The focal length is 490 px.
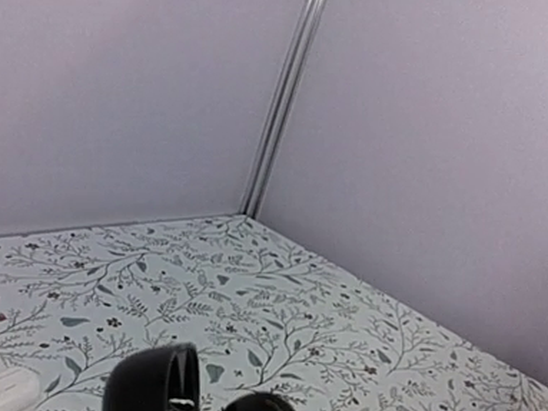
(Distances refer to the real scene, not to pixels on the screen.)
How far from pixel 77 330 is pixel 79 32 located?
0.399m

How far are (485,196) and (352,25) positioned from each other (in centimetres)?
42.1

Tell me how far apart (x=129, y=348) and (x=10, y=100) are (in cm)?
36.0

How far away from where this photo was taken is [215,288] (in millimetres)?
656

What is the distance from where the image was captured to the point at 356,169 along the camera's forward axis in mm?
928

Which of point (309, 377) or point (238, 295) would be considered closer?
point (309, 377)

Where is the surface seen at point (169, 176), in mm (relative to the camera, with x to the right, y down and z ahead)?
(-184, -52, 852)

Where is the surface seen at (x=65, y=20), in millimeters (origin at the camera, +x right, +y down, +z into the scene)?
(-274, -252, 581)

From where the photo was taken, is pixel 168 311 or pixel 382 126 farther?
pixel 382 126

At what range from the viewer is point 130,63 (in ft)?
2.286

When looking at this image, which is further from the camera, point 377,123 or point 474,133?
point 377,123

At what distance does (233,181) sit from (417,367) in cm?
54.9

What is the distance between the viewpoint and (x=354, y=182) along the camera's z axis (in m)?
0.934

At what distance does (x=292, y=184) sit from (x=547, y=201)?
1.666 feet

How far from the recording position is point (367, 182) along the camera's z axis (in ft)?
3.006

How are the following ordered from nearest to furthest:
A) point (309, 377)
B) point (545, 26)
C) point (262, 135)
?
point (309, 377) → point (545, 26) → point (262, 135)

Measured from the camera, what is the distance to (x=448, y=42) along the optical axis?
0.810 m

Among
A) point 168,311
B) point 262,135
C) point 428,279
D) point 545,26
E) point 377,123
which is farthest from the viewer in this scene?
point 262,135

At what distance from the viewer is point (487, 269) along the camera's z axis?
0.783 metres

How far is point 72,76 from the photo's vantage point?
62.5 centimetres

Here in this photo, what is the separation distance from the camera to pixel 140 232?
2.505ft

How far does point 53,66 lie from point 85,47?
0.054 metres

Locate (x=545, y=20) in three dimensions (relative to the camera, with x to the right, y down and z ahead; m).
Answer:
(0.458, -0.320, 0.703)
